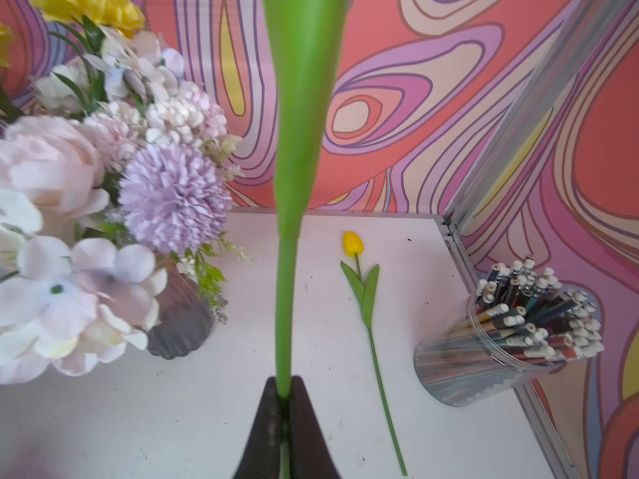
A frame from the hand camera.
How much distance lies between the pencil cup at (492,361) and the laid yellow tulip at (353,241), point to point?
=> 26.6 cm
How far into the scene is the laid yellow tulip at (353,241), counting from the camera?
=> 50.6 cm
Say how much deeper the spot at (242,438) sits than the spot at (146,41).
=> 13.0 cm
